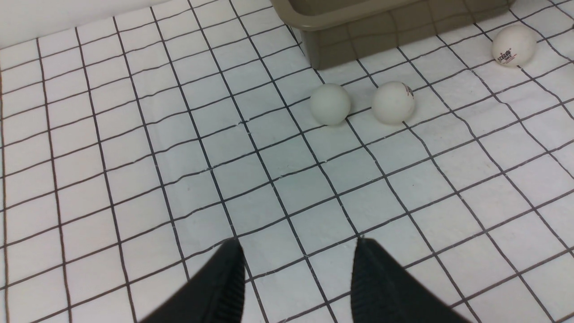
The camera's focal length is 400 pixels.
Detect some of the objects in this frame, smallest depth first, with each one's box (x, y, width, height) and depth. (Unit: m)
white ball: [372, 81, 44, 44]; 0.379 m
white ball: [310, 83, 41, 43]; 0.387 m
white ball: [492, 25, 44, 42]; 0.425 m

